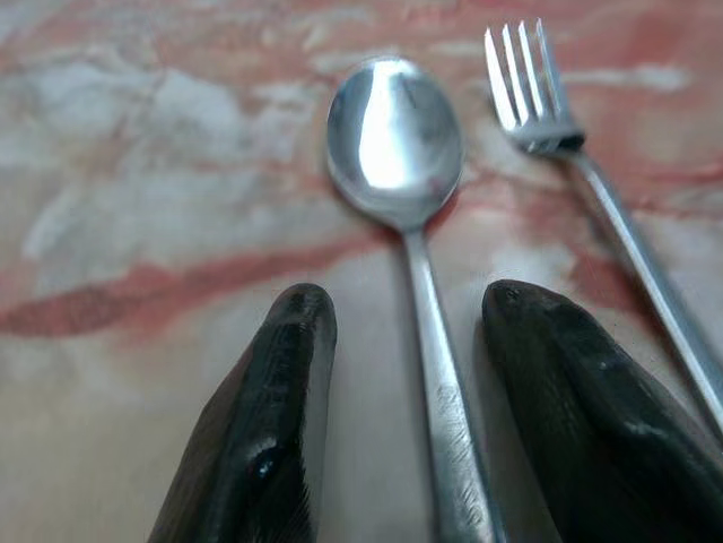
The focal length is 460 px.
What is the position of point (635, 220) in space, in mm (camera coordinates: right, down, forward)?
(76, -11, 123)

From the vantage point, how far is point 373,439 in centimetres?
9.4

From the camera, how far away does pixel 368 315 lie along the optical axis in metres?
0.113

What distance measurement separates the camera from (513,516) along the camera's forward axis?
0.083 meters

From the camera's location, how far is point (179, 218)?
14.0 cm

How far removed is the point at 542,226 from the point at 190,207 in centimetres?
10.6

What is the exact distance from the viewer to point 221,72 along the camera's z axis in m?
0.189

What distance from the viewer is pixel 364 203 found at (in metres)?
0.122

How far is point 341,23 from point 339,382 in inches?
6.70

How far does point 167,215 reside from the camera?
0.141 m

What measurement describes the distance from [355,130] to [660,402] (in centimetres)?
9.6

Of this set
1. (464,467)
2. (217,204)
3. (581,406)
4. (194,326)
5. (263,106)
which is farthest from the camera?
(263,106)

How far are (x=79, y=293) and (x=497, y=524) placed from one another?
12.0cm

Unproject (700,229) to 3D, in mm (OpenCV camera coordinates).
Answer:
(91, -9, 119)

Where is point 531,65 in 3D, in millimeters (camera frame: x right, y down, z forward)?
(62, -71, 161)

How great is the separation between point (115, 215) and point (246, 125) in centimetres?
5.5

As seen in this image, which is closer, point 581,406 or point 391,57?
point 581,406

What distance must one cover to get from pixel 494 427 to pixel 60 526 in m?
0.091

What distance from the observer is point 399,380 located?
3.99 inches

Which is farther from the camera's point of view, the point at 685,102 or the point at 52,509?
the point at 685,102

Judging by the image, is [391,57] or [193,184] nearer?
[193,184]

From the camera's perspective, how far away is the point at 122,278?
0.128 meters

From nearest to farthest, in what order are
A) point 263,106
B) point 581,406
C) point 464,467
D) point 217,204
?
1. point 581,406
2. point 464,467
3. point 217,204
4. point 263,106
